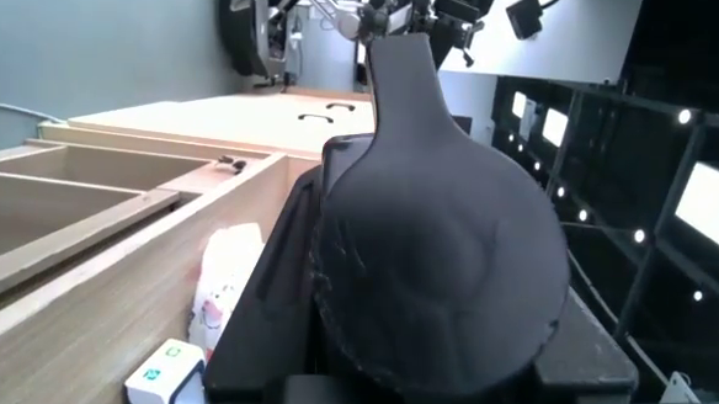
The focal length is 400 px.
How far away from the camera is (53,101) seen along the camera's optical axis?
1.085m

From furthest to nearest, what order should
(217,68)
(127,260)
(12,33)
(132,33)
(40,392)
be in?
(217,68) → (132,33) → (12,33) → (127,260) → (40,392)

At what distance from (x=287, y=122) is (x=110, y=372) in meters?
1.057

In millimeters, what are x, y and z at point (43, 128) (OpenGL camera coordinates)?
(-840, 195, -1047)

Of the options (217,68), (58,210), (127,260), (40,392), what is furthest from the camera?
(217,68)

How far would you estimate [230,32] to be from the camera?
1.830 metres

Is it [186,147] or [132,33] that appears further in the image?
[132,33]

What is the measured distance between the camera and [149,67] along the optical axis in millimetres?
1453

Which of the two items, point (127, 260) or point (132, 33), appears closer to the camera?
point (127, 260)

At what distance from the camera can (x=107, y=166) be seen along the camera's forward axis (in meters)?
1.014

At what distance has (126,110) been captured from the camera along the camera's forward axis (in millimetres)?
1319

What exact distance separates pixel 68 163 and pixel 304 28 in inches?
87.44

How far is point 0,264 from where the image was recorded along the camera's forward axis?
1.284ft

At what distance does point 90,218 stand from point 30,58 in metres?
0.762

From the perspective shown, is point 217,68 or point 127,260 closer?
point 127,260

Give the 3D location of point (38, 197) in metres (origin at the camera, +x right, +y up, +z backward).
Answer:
(-0.620, 0.008, -0.760)

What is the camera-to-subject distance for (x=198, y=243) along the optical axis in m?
0.597

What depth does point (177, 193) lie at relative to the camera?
0.676 meters

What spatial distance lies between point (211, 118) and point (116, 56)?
14.28 inches

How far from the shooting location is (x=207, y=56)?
72.04 inches

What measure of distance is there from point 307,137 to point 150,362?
79.4 cm

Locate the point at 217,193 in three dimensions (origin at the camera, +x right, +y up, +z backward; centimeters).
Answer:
(-23.1, 1.3, -65.0)

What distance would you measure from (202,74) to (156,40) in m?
0.359
